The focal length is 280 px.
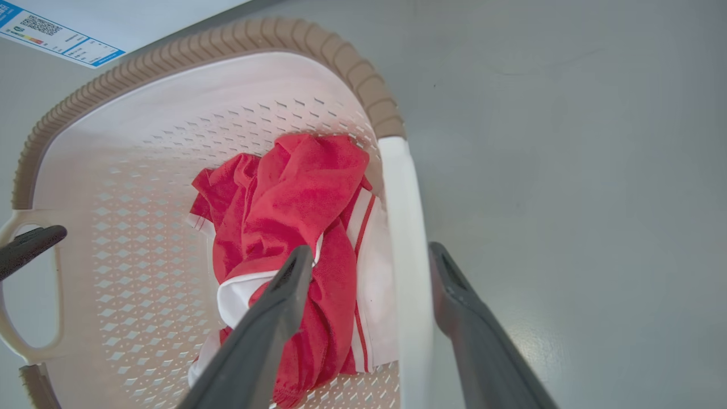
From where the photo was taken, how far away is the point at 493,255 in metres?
0.202

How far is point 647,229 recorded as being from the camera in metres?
0.168

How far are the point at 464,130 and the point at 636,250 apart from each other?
136 millimetres

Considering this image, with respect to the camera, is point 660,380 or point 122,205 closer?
point 660,380

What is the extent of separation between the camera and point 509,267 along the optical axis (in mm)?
199

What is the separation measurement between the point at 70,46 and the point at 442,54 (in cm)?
37.6

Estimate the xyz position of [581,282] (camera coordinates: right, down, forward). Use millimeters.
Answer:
(150, 52, 184)

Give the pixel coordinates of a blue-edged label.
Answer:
[57, 36]

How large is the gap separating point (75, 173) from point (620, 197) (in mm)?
378

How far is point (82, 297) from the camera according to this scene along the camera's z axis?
0.703ft

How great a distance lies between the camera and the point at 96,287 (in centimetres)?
22.4

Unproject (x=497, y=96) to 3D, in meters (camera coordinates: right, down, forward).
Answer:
(0.101, -0.081, 0.203)

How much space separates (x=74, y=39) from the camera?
0.856 feet

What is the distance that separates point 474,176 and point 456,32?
0.378ft

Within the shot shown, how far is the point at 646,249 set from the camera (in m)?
0.169

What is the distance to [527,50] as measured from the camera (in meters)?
0.195
